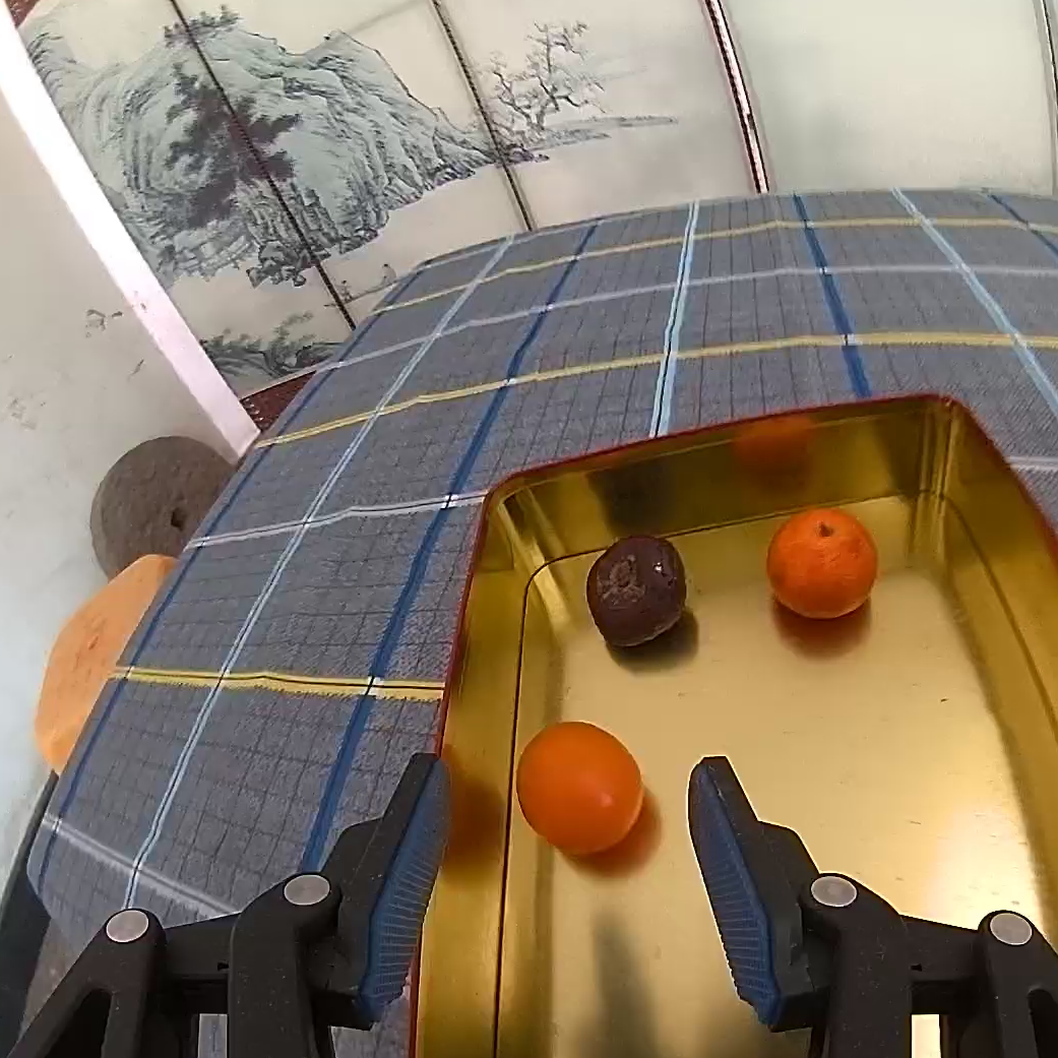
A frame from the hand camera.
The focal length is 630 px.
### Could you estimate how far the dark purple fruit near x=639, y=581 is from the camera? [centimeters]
20.6 cm

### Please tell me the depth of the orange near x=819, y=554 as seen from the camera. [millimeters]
185 mm

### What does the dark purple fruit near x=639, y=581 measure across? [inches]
1.4 in

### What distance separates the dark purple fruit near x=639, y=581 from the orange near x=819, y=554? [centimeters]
6.0 cm

